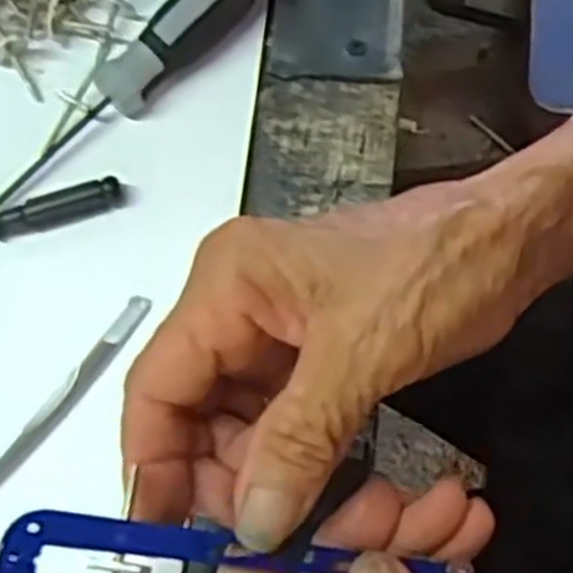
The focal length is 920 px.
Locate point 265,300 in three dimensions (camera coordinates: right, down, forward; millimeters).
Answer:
(-5, 3, 225)

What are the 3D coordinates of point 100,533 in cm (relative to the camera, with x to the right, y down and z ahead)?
(-4.3, 5.8, 21.8)

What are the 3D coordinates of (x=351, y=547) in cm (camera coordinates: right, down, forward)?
(1.7, 6.8, 23.9)

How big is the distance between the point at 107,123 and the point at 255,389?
0.470 feet

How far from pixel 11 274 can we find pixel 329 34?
0.501 ft

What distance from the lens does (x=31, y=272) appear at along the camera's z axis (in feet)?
1.109

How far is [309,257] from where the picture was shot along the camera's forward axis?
0.733ft

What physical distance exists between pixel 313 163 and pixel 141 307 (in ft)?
0.276

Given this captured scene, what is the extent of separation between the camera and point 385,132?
1.145ft

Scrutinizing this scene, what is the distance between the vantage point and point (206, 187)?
1.114ft

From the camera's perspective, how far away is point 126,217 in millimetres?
341

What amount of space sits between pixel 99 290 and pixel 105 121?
6.9cm

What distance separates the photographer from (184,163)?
34.4 centimetres

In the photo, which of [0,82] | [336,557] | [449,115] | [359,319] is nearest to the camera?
[359,319]

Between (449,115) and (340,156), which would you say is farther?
(449,115)

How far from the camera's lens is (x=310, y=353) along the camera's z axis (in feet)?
0.720

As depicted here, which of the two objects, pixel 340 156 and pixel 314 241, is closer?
pixel 314 241

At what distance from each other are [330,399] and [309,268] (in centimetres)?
3.2

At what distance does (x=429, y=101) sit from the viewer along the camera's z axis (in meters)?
1.151

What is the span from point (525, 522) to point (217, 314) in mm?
219

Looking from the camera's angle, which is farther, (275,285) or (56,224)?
(56,224)

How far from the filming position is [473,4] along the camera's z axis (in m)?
1.126

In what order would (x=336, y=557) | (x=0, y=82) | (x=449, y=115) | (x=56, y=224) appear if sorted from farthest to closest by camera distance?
(x=449, y=115), (x=0, y=82), (x=56, y=224), (x=336, y=557)
